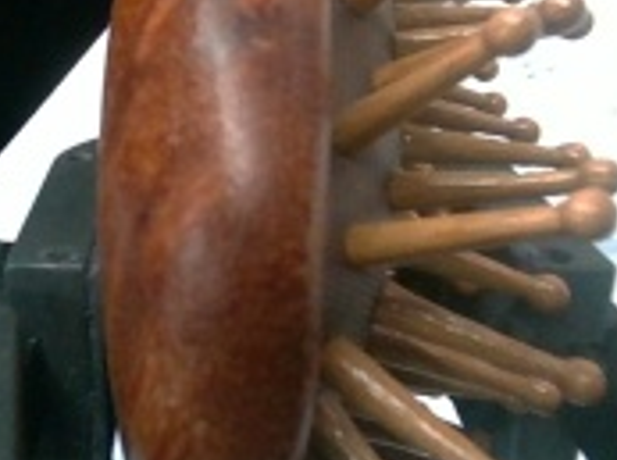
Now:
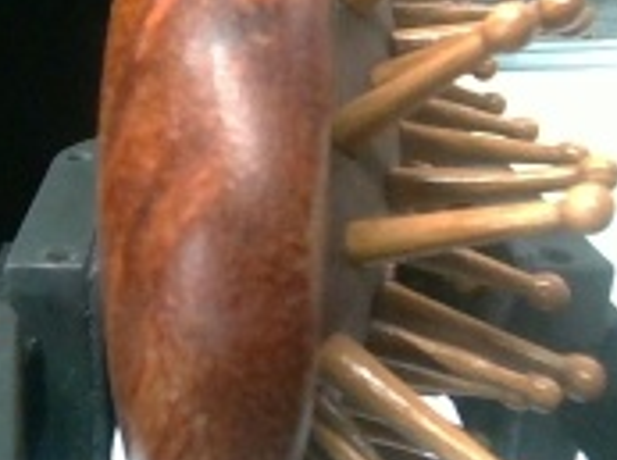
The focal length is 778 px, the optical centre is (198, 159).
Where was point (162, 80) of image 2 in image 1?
moved
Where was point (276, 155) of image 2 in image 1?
moved
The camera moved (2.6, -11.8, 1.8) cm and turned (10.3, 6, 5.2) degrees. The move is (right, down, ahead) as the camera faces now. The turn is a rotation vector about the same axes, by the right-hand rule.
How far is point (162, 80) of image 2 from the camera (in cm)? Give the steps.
Same point in image 1: it moved, so can't triangulate
Depth by eye ≈ 6.4 cm
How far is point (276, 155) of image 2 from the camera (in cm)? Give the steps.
Same point in image 1: it moved, so can't triangulate
Depth by eye ≈ 5.9 cm
